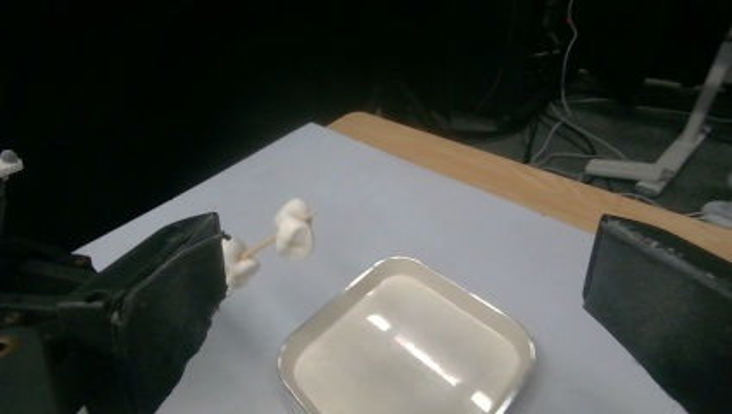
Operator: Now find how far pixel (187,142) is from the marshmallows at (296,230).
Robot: Approximately 82.0 cm.
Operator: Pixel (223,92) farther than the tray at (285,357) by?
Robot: Approximately 62.1 cm.
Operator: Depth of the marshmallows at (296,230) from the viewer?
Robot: Approximately 17.3 cm.
